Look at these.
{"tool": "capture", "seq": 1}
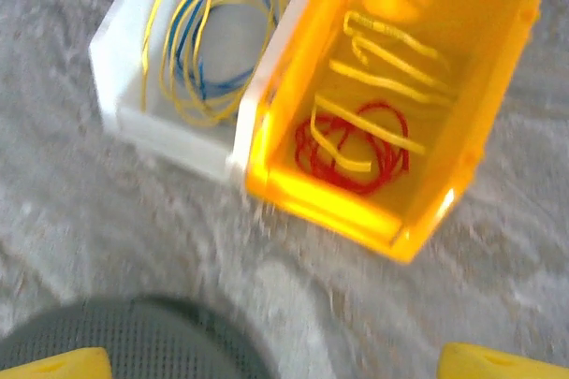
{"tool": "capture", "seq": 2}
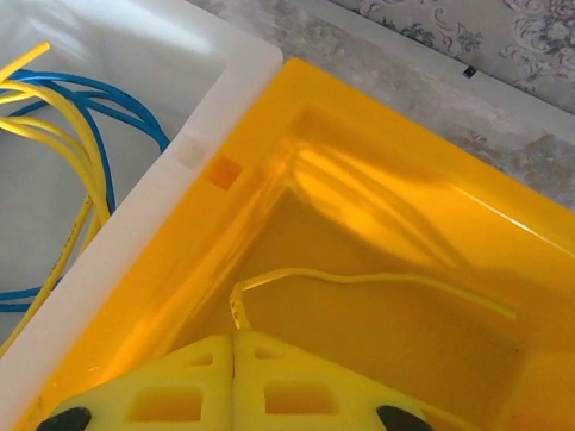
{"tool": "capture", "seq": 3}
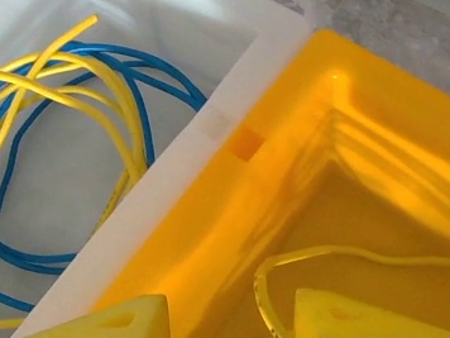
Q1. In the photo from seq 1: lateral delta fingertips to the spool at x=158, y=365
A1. left: 0.064 meters

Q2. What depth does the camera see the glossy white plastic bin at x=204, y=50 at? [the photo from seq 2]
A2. roughly 0.118 meters

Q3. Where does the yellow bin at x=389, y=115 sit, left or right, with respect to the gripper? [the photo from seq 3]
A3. right

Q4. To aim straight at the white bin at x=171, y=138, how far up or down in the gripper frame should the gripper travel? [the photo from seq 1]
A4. up: 0.018 meters

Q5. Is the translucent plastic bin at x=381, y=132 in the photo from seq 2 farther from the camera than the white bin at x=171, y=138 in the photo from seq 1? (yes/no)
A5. no

